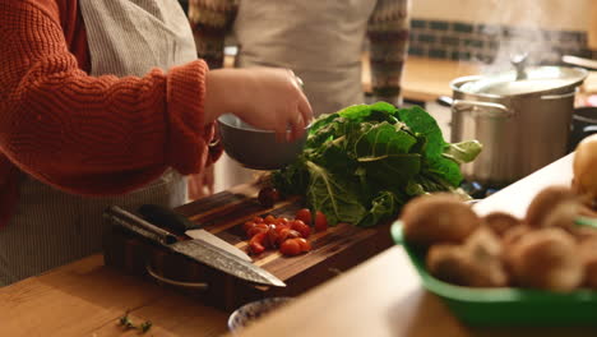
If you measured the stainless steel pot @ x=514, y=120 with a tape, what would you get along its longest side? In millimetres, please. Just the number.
293
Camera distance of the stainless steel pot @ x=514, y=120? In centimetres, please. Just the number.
203.1
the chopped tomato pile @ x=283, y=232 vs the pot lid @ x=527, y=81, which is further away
pot lid
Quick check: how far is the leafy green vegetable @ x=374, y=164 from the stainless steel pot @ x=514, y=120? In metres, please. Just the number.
0.346
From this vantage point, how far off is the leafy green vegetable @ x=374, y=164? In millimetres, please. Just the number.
1838
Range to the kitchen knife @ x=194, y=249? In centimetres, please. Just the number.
162.6
